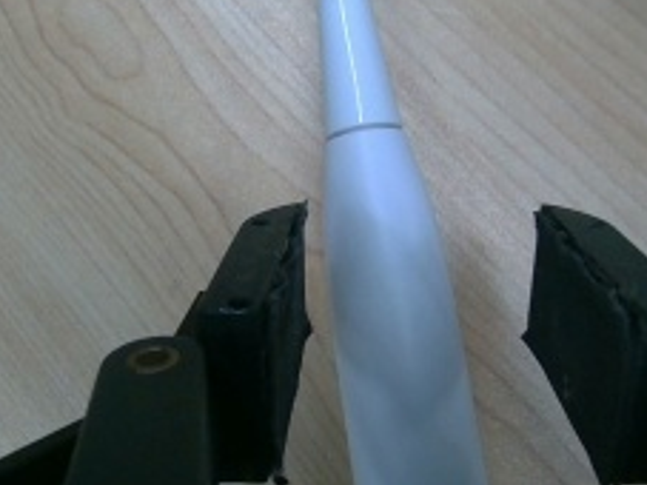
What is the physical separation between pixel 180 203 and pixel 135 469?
0.290 ft

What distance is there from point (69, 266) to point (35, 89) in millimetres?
41

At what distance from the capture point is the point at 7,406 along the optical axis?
137 millimetres

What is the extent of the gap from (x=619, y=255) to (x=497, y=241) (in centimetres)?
5.4

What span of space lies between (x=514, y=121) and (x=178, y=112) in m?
0.07

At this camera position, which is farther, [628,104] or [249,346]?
[628,104]

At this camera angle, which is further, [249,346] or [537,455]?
[537,455]

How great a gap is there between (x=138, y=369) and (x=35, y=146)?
91 mm

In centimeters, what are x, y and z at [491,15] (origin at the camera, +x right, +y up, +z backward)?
(3.8, 5.2, -13.6)

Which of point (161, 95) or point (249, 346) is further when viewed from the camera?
point (161, 95)

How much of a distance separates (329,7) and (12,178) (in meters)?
0.08

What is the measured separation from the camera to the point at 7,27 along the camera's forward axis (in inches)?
5.65

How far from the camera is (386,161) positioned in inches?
4.57

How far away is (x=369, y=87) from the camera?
0.12 m

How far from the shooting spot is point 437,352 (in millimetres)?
95

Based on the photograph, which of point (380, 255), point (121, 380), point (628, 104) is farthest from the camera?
point (628, 104)

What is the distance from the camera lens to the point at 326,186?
0.12 m

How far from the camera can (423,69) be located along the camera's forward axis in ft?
0.45

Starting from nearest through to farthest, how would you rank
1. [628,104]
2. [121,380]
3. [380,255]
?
[121,380] < [380,255] < [628,104]

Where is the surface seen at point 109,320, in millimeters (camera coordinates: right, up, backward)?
(-45, -17, -137)

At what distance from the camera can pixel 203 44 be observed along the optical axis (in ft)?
0.46

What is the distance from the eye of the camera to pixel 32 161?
14.1cm

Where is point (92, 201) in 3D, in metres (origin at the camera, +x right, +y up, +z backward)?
(-0.050, 0.009, -0.139)
